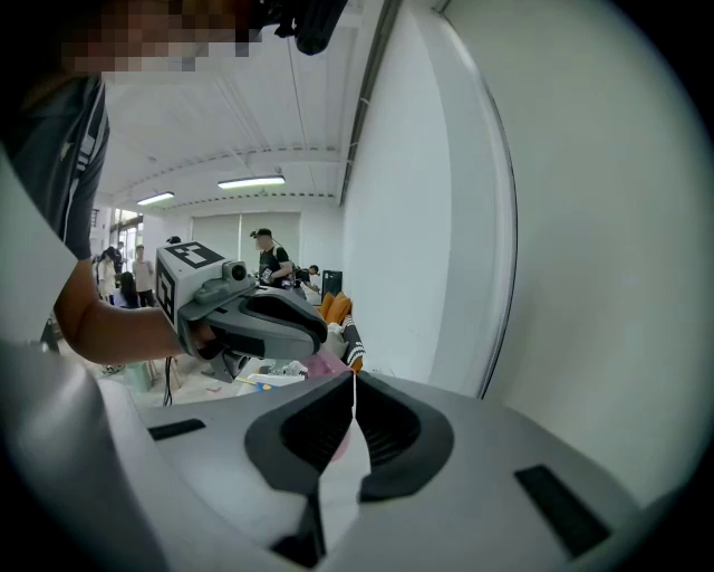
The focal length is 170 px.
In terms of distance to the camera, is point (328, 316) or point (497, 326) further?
point (328, 316)

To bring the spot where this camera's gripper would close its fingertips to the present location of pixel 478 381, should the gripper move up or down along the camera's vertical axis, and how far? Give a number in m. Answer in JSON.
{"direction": "down", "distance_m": 0.215}

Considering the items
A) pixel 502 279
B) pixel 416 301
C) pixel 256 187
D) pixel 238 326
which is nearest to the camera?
pixel 238 326

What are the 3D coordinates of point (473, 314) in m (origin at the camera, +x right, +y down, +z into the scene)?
(0.263, 0.071, 0.335)

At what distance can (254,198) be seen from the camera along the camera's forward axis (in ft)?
10.931

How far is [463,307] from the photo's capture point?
1.077ft

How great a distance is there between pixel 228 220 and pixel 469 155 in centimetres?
466.5

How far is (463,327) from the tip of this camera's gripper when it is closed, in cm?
33.8

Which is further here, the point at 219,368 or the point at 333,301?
the point at 333,301

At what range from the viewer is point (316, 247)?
3.599 m

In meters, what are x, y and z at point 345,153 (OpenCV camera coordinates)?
(-0.163, -1.685, 1.870)

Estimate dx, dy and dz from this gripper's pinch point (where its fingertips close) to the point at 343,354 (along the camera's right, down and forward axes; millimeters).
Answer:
(-96, 446, 1012)

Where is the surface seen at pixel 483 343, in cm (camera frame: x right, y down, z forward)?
(31.6, 15.2, 35.2)

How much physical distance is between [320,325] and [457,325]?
31.3 cm

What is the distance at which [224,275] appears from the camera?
6.20 inches

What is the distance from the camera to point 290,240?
356.8 centimetres

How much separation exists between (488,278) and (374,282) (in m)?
0.618

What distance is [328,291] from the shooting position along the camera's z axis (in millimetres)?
3234

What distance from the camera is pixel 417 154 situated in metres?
0.408

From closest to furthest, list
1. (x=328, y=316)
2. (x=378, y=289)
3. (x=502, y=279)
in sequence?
(x=502, y=279)
(x=378, y=289)
(x=328, y=316)

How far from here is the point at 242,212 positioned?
3.341 meters

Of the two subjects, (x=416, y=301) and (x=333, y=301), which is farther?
(x=333, y=301)

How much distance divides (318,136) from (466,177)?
234.0cm

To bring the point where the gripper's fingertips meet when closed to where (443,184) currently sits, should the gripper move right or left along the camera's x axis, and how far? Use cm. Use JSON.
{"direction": "right", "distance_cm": 19.3}

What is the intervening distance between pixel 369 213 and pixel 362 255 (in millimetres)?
346

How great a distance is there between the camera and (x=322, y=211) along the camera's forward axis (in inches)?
139.47

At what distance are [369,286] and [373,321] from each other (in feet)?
0.720
